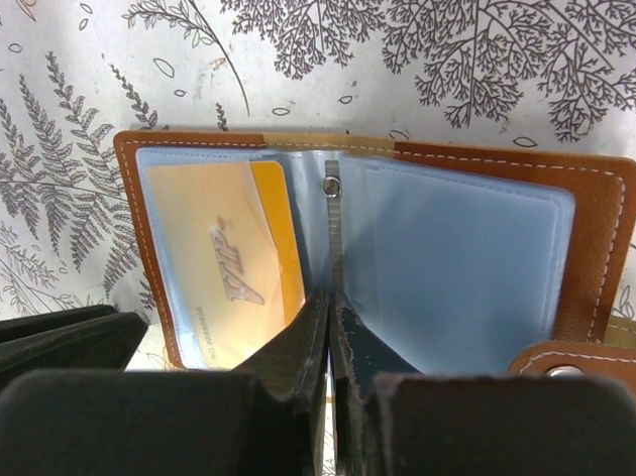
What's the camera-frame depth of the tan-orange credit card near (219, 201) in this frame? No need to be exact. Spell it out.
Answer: fourteen centimetres
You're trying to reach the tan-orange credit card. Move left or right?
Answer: left
